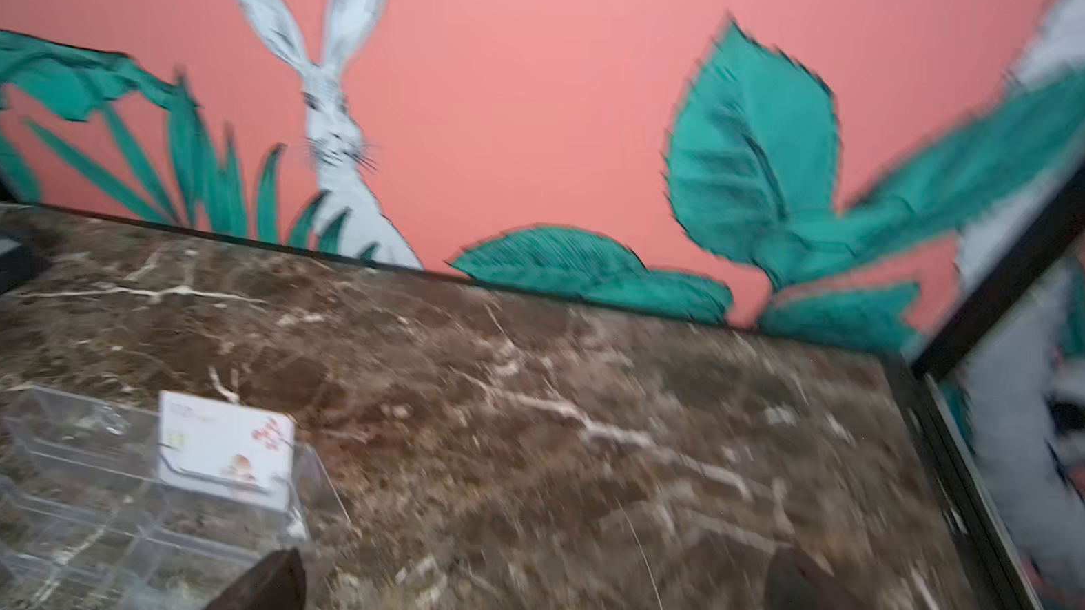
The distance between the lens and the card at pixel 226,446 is 28.4 centimetres.
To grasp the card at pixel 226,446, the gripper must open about 5.6 centimetres.
